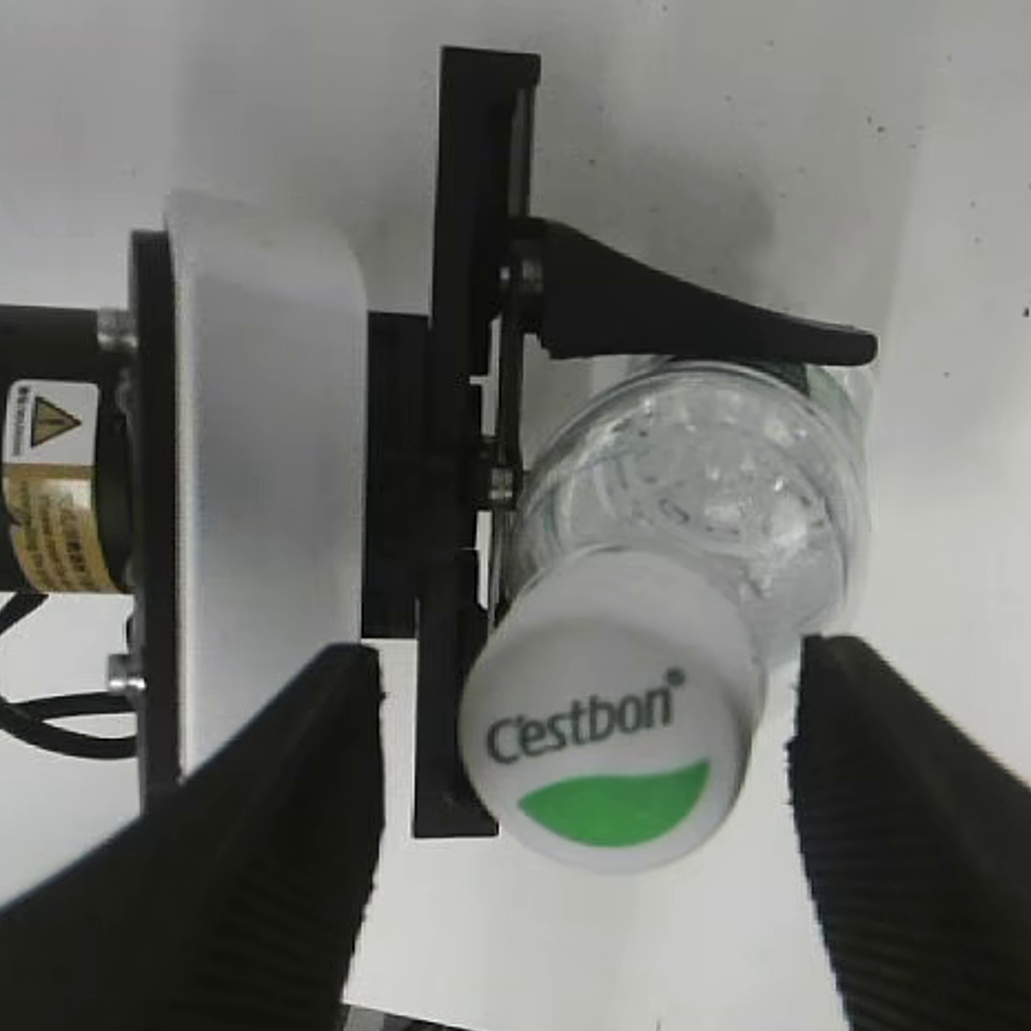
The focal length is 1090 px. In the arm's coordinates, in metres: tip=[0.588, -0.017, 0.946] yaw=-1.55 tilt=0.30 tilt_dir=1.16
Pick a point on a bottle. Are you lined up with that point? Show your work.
Bottle: at (708, 499)
Where the gripper would land: (592, 718)
Gap right in the picture ≈ 0.005 m
Gap up in the picture ≈ 0.011 m
Picture right, in the arm's axes = (cos(yaw), sin(yaw)) = (cos(-1.55), sin(-1.55)) = (0.021, -1.000)
Picture up, in the arm's axes = (-sin(yaw), cos(yaw)) = (1.000, 0.021)
Move = gap right * picture right + gap up * picture up = 0.005 * (0.021, -1.000) + 0.011 * (1.000, 0.021) = (0.011, -0.005) m
Target = tip + move = (0.588, -0.017) + (0.011, -0.005) = (0.599, -0.022) m
Length of the move = sqrt(0.011^2 + (-0.005)^2) = 0.012 m
Lined up (within 0.02 m)? 0.012 < 0.02, so yes
